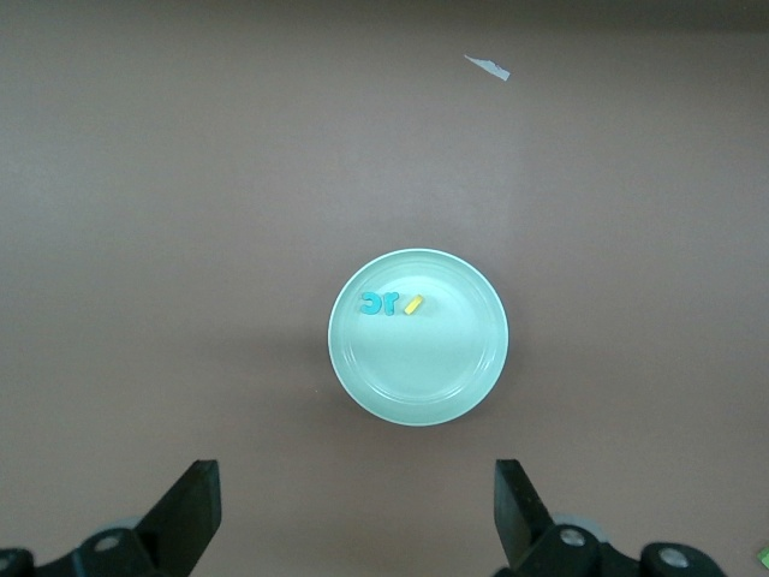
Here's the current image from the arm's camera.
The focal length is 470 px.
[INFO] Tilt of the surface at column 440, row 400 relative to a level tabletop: 27 deg
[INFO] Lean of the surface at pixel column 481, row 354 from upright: 68 deg
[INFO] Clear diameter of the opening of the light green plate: 18.5 cm
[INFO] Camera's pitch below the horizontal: 86 deg
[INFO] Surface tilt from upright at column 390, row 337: 89 deg
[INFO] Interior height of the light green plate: 1.8 cm
